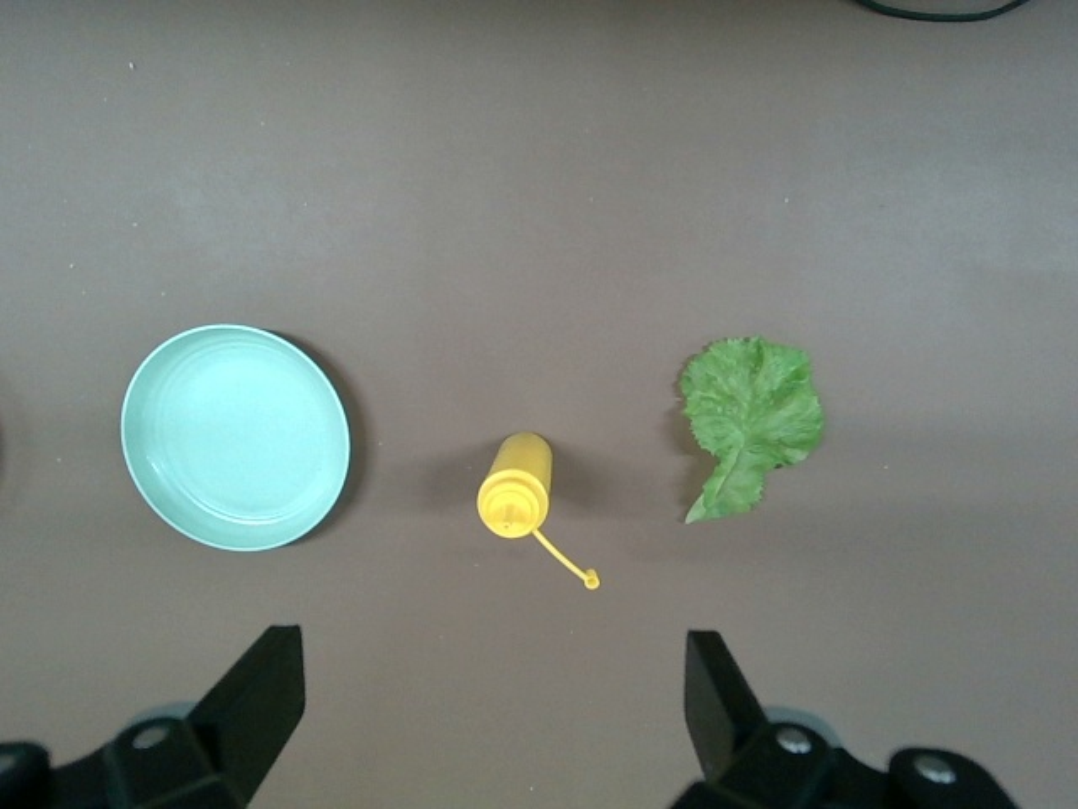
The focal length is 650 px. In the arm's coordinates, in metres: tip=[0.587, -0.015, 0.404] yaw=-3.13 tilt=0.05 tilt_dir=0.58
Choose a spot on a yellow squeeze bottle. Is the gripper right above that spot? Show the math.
Yellow squeeze bottle: pixel (514, 492)
Going straight down, the gripper lands at: (545, 409)
Gap right in the image ~ -0.016 m
Gap up in the image ~ -0.033 m
Image right, in the arm's axes = (cos(yaw), sin(yaw)) = (cos(-3.13), sin(-3.13)) = (-1.000, -0.012)
Image up, in the arm's axes = (-sin(yaw), cos(yaw)) = (0.012, -1.000)
Move = gap right * image right + gap up * image up = -0.016 * (-1.000, -0.012) + (-0.033) * (0.012, -1.000) = (0.016, 0.033) m
New position = tip + move = (0.587, -0.015) + (0.016, 0.033) = (0.603, 0.018) m
Distance to move = sqrt(0.016**2 + 0.033**2) = 0.037 m
Lined up (within 0.02 m)? 0.037 >= 0.02, so no
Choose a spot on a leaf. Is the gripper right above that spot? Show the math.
Leaf: pixel (753, 412)
Going straight down, the gripper lands at: (545, 409)
Gap right in the image ~ 0.176 m
Gap up in the image ~ -0.001 m
Image right, in the arm's axes = (cos(yaw), sin(yaw)) = (cos(-3.13), sin(-3.13)) = (-1.000, -0.012)
Image up, in the arm's axes = (-sin(yaw), cos(yaw)) = (0.012, -1.000)
Move = gap right * image right + gap up * image up = 0.176 * (-1.000, -0.012) + (-0.001) * (0.012, -1.000) = (-0.176, -0.001) m
New position = tip + move = (0.587, -0.015) + (-0.176, -0.001) = (0.411, -0.016) m
Distance to move = sqrt((-0.176)**2 + (-0.001)**2) = 0.176 m
Lined up (within 0.02 m)? 0.176 >= 0.02, so no
